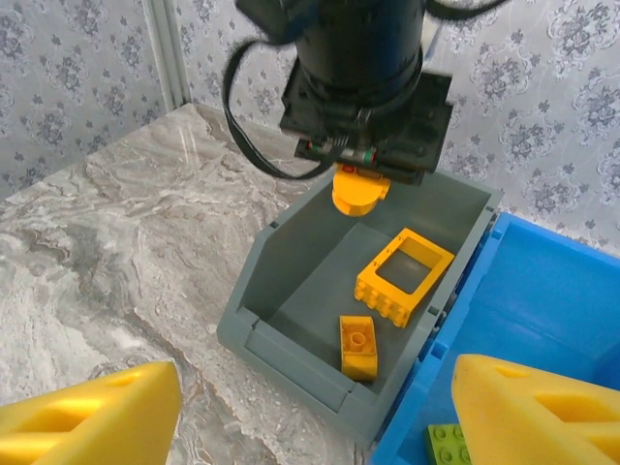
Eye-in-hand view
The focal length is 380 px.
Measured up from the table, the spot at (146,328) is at 0.0 cm.
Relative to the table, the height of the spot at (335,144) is 21.6 cm.
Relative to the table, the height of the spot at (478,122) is 10.4 cm.
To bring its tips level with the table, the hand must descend 24.5 cm.
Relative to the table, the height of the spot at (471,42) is 19.3 cm.
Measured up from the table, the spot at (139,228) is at 0.0 cm.
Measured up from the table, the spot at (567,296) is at 6.3 cm.
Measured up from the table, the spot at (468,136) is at 8.1 cm.
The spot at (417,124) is 22.9 cm above the table.
